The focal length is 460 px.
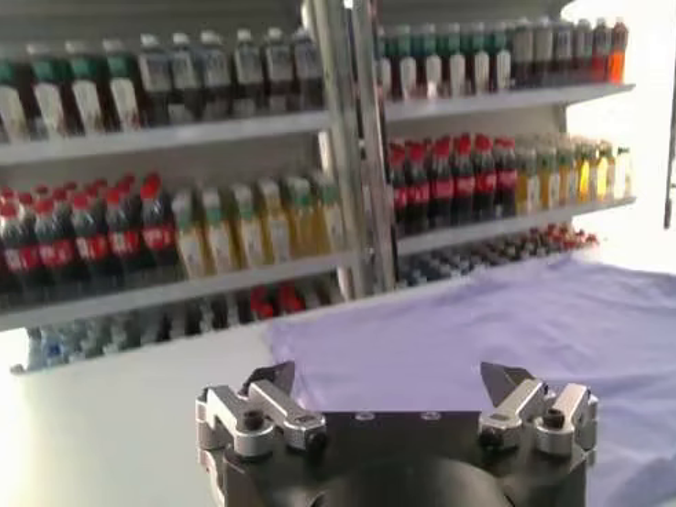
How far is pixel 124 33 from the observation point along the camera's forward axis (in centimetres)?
97.3

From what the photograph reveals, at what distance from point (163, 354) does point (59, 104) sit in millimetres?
482

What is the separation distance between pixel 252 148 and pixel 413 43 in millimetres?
380

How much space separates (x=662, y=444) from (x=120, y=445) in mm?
368

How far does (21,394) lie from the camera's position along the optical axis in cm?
39.7

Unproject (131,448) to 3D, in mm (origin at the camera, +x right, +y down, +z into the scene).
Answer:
(-147, 139, 328)

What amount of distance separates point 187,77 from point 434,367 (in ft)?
1.904

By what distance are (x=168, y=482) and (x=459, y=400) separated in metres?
0.208

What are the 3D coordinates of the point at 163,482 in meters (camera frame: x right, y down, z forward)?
(-0.113, 0.149, 0.297)

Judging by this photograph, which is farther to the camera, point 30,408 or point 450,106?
point 450,106

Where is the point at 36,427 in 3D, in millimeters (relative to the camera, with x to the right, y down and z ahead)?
(-232, 134, 358)

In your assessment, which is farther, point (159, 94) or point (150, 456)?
point (159, 94)

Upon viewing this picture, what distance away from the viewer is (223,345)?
0.436 meters

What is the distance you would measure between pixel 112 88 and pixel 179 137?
131 millimetres

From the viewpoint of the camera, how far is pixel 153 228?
750 mm

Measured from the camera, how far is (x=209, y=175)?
37.31 inches

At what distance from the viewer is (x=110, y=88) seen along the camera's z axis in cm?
71.8

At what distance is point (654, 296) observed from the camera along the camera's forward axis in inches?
17.01

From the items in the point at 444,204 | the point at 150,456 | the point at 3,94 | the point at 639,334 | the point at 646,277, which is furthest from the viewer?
the point at 444,204

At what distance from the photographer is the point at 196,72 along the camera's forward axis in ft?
2.359

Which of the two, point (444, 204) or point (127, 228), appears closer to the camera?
point (127, 228)

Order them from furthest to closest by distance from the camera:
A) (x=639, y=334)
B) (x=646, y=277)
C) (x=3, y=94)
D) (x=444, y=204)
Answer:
1. (x=444, y=204)
2. (x=3, y=94)
3. (x=646, y=277)
4. (x=639, y=334)

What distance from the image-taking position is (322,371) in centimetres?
38.3
